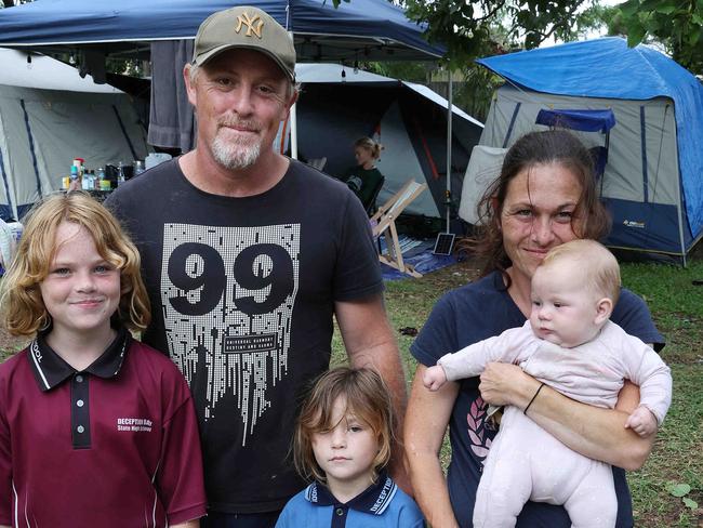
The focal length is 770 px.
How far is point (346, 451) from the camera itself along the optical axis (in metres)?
2.02

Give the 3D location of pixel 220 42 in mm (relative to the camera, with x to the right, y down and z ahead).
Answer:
(-334, -563, 1967)

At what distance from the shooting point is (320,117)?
40.5 feet

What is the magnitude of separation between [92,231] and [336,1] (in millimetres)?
5042

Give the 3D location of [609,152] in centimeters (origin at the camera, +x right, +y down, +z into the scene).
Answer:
(337, -146, 1011)

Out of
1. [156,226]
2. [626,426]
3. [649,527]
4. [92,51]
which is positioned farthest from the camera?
[92,51]

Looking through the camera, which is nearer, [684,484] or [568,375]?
[568,375]

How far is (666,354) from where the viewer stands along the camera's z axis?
21.0 ft

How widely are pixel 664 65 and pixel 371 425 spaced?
938cm

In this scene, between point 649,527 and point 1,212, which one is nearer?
point 649,527

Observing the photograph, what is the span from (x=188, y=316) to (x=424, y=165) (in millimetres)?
10175

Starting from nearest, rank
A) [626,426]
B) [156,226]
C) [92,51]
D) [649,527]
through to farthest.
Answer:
[626,426]
[156,226]
[649,527]
[92,51]

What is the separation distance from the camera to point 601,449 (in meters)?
1.72

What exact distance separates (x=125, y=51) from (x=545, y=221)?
9116mm

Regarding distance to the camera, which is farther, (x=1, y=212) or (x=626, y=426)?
(x=1, y=212)

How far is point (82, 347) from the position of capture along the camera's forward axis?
1.98 m

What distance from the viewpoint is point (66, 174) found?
11156 millimetres

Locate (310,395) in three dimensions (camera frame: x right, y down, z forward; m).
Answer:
(-0.11, 0.35, 2.08)

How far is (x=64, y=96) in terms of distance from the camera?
11211 mm

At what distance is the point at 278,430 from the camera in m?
2.10

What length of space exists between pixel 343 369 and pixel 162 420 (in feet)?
1.65

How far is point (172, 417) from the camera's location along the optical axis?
77.9 inches

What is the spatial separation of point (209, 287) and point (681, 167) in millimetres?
8809
